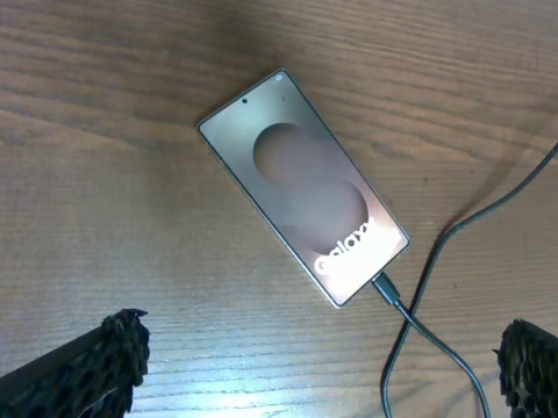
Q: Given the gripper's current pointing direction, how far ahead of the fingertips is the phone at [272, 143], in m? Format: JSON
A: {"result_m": 0.188}
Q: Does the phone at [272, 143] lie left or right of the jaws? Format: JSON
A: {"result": "left"}
